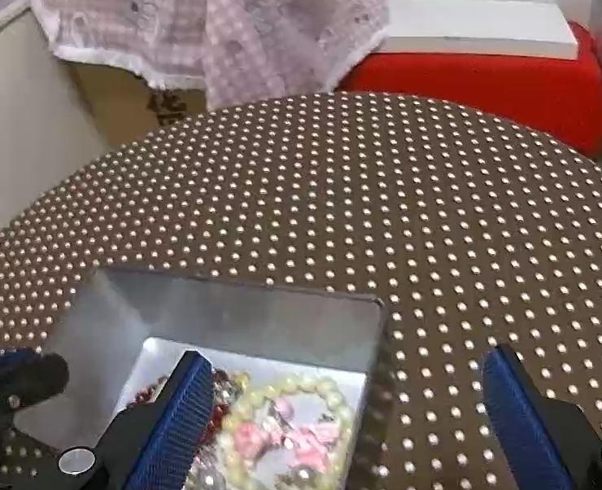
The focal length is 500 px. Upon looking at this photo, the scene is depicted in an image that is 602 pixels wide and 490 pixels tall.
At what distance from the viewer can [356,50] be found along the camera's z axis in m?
1.204

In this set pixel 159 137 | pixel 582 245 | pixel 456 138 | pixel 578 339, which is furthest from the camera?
pixel 159 137

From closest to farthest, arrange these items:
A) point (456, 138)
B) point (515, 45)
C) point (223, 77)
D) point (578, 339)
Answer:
point (578, 339) < point (456, 138) < point (223, 77) < point (515, 45)

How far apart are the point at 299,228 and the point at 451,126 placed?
0.492ft

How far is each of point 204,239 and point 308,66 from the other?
80.3 centimetres

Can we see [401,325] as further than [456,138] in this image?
No

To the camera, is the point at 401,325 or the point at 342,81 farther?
the point at 342,81

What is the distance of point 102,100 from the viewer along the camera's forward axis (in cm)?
106.2

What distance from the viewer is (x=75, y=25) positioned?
0.880 meters

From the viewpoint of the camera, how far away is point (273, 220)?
13.25 inches

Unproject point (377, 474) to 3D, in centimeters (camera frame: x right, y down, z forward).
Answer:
(3.3, 10.4, 20.9)

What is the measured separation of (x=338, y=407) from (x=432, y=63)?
1133mm

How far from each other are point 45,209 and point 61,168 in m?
0.719

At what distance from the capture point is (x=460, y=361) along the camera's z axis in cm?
24.0

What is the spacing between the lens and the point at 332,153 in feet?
1.229

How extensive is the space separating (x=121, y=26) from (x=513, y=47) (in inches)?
36.72

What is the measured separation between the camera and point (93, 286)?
23.3cm

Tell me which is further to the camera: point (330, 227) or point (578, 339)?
point (330, 227)

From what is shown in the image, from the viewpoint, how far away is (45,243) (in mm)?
370

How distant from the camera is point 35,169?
3.147ft

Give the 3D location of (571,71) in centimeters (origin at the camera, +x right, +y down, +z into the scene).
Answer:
(67.6, -44.1, 108.6)

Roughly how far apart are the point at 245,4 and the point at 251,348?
732 millimetres

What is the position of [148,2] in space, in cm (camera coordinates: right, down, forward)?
(-28.1, -43.1, 80.3)
